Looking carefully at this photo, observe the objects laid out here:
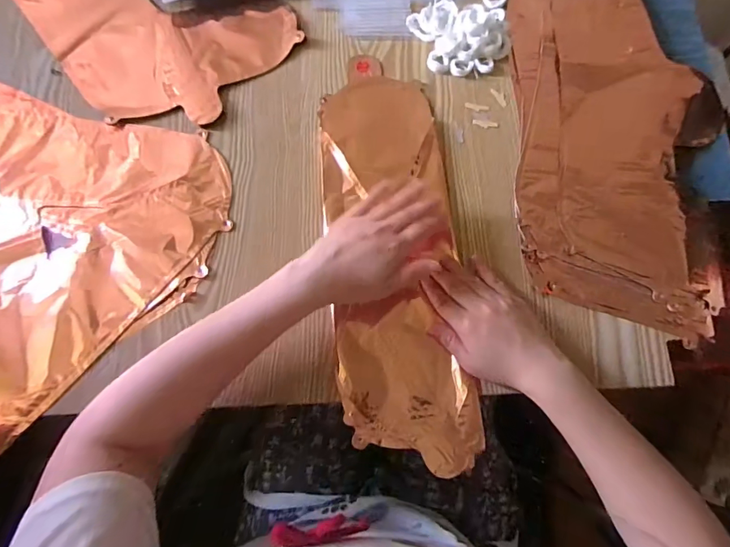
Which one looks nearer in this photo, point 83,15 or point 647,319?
point 647,319

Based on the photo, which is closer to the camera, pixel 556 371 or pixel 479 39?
pixel 556 371

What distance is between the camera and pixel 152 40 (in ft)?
1.77

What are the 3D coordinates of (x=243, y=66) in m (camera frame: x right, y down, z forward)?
(-0.140, -0.243, 0.518)

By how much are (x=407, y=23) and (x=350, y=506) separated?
55.6 cm

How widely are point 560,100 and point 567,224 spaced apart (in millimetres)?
150

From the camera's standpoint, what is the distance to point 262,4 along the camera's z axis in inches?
21.06

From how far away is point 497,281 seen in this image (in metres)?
0.41

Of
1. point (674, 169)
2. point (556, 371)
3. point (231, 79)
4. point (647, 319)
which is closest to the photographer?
point (556, 371)

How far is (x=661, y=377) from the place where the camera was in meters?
0.39

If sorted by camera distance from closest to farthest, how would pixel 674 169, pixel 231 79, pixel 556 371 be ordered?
pixel 556 371 < pixel 674 169 < pixel 231 79

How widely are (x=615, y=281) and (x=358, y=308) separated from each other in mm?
260

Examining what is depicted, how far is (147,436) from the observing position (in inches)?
13.88

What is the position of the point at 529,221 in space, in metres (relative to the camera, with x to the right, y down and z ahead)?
(0.172, -0.053, 0.432)

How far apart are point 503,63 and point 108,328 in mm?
513

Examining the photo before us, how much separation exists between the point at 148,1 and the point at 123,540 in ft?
1.91

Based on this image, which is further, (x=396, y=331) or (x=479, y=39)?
(x=479, y=39)

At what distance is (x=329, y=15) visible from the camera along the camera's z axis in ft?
1.73

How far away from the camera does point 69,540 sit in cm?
27.5

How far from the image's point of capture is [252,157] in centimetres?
49.0

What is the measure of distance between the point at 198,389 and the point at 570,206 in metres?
0.39

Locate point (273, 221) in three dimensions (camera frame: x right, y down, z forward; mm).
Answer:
(-96, -56, 470)

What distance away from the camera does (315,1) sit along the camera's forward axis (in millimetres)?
533
